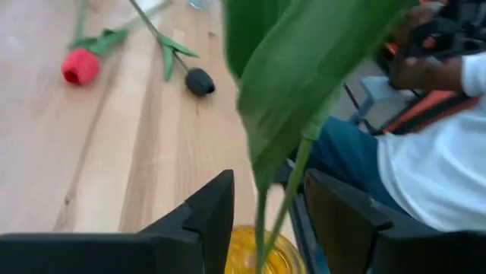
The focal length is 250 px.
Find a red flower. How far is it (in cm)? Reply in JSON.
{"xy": [81, 65], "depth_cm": 28.3}
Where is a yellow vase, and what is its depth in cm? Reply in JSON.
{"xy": [284, 262], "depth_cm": 16.4}
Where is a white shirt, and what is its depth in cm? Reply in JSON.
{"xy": [430, 160], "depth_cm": 66.7}
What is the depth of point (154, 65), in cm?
37.4
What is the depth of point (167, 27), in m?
0.45
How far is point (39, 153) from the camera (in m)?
0.23
